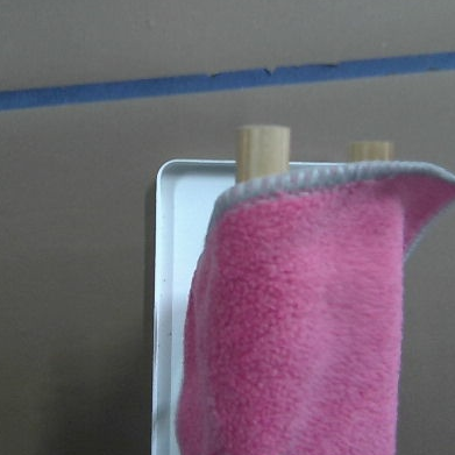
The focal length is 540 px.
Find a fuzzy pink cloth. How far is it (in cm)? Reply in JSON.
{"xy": [293, 326], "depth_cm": 14.9}
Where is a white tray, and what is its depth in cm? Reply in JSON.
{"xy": [190, 184], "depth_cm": 28.4}
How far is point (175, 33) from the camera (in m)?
0.286
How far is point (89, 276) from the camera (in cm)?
28.2
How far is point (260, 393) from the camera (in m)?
0.144
